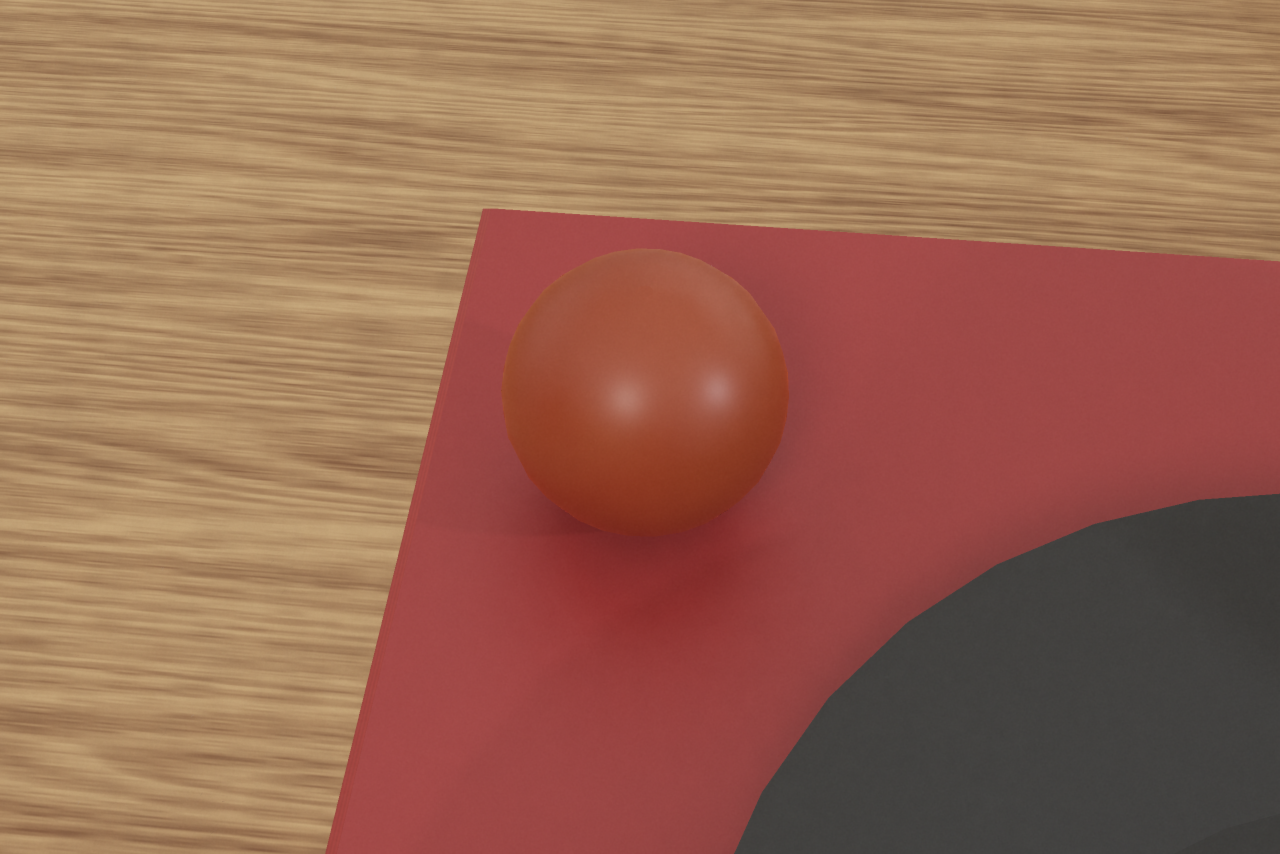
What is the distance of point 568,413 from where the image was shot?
7.91 inches

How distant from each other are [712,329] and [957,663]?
2.05 inches

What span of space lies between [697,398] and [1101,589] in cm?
5.7

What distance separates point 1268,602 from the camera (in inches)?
7.94

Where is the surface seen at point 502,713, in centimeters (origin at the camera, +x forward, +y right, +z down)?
(20.8, -1.8, 3.8)

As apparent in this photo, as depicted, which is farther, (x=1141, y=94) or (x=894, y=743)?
(x=1141, y=94)

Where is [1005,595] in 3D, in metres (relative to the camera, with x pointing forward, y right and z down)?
(0.197, 0.046, 0.021)

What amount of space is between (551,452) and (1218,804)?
9.4 cm

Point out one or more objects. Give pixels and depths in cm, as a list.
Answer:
- ball (645, 392): 19.8 cm

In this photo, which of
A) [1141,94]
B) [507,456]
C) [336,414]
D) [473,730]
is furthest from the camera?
[1141,94]

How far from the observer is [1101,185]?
54.54 inches

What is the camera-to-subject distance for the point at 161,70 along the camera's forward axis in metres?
1.494

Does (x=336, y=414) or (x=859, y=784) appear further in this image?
(x=336, y=414)

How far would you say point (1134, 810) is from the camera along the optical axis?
192 mm

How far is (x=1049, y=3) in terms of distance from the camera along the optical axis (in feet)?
5.117

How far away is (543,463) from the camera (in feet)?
0.678

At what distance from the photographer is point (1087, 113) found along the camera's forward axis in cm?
144.9

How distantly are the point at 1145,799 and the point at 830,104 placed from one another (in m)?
1.318
